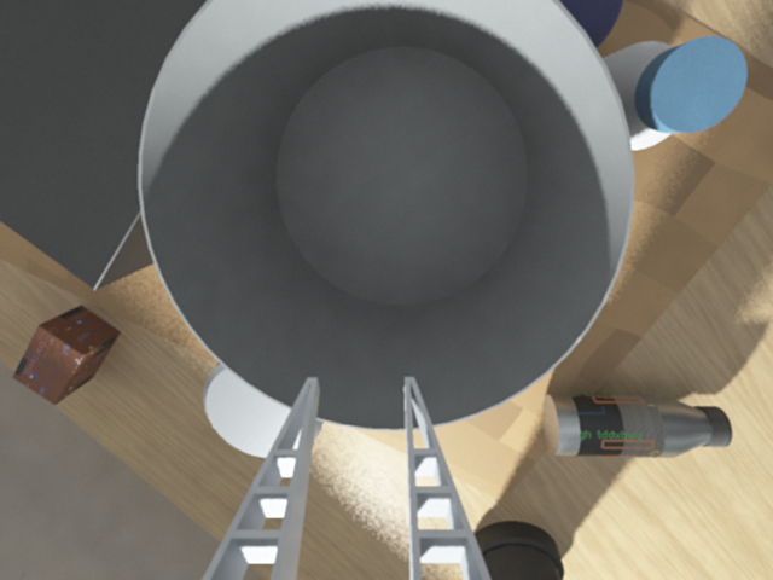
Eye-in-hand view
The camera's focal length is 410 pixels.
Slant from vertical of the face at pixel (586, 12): 69°
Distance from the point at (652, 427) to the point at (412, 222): 22.8 centimeters
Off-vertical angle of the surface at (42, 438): 0°
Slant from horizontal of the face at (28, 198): 0°
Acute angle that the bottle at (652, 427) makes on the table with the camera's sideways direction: 3°
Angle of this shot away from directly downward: 21°
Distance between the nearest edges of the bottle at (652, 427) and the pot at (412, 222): 10.5 centimeters
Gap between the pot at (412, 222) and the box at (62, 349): 18.0 centimeters
